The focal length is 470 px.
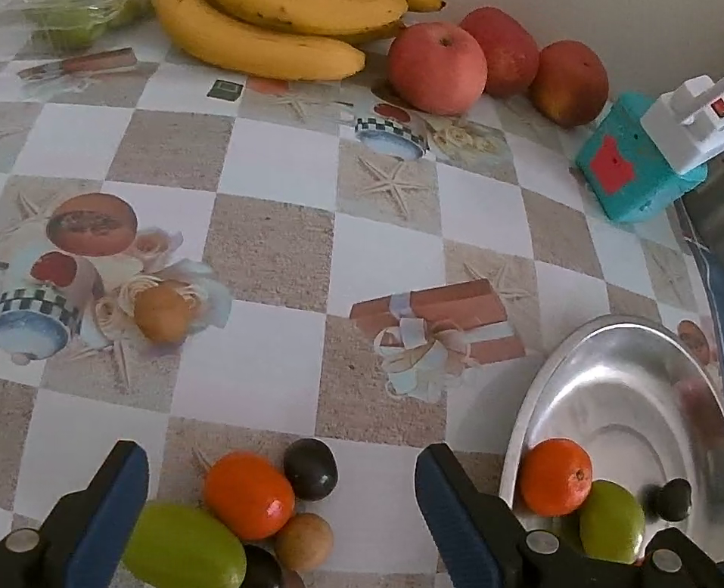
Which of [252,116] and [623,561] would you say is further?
[252,116]

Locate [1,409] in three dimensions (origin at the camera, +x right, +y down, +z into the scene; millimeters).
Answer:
(-162, 52, 160)

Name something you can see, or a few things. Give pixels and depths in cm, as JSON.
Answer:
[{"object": "round orange tangerine", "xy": [250, 493], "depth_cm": 15.4}, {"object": "checked tablecloth", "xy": [284, 273], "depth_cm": 23.1}, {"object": "dark plum-like fruit", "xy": [312, 467], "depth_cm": 17.5}, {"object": "elongated green fruit", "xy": [187, 548], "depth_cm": 13.4}]

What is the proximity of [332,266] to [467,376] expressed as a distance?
3.57 inches

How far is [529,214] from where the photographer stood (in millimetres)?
302

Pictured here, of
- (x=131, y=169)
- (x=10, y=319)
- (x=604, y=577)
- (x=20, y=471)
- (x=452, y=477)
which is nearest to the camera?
(x=604, y=577)

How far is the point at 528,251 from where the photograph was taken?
0.286m

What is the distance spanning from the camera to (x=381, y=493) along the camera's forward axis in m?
0.198

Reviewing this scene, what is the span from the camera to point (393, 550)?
0.187 meters

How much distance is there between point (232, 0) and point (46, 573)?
31.7cm

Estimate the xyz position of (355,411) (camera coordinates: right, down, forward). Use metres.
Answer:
(-0.002, 0.054, 0.211)

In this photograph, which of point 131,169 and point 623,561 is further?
point 131,169

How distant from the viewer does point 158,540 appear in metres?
0.134

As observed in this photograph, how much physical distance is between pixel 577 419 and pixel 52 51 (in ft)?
1.458

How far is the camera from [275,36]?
0.896ft

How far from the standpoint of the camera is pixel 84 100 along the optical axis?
0.246m

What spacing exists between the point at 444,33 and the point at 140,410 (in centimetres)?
30.1

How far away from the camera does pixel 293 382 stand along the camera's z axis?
209 mm
